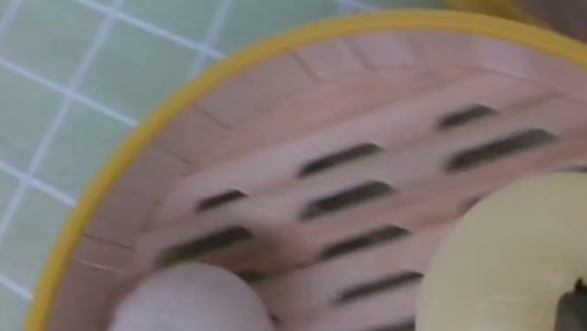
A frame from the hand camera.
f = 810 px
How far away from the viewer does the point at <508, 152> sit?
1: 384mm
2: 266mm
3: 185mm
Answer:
2
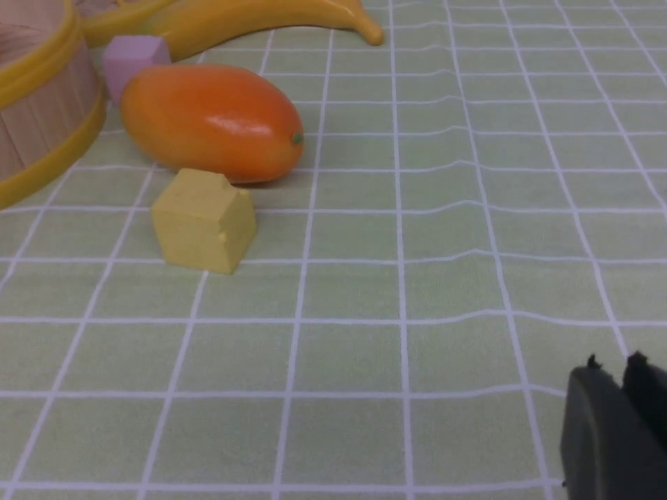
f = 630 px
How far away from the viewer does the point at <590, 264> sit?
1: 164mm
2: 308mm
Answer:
2
